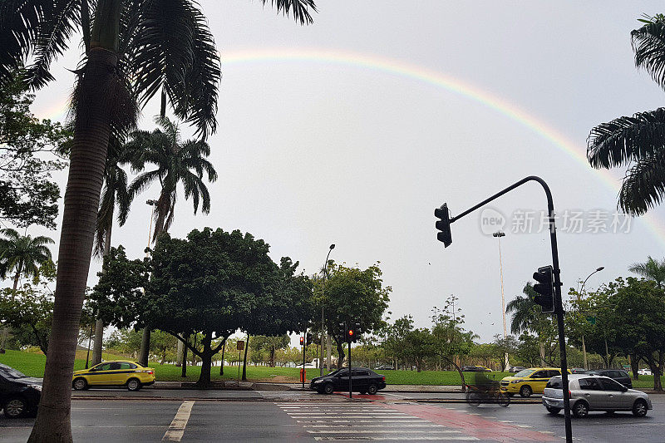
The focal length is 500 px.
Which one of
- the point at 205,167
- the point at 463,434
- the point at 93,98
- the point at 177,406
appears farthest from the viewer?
the point at 205,167

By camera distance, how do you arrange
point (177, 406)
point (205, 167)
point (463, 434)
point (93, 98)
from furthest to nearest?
point (205, 167) → point (177, 406) → point (463, 434) → point (93, 98)

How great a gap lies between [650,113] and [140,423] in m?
19.4

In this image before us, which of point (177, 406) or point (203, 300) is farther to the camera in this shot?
point (203, 300)

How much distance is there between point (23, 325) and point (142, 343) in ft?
25.4

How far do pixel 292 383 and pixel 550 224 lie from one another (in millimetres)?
31033

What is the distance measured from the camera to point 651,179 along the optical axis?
16953mm

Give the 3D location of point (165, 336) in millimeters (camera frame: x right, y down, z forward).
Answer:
(-22705, 15627, 68312)

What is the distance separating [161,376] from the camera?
3784cm

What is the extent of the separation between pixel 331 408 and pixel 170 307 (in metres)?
13.1

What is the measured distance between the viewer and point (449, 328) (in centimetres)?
4444

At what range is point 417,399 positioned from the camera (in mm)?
26141

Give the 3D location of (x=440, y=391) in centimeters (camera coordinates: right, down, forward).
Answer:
(717, 1126, 3312)

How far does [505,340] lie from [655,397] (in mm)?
42809

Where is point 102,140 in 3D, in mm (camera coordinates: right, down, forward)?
(-4190, -1470, 9141)

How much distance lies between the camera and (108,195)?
3372 cm

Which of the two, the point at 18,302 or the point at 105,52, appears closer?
the point at 105,52

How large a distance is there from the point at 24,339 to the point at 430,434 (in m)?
72.2

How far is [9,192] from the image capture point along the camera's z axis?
61.6ft

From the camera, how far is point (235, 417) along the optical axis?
1623 cm

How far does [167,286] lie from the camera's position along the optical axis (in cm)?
3002

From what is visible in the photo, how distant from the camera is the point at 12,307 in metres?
31.6

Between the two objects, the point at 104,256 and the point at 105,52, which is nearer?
the point at 105,52
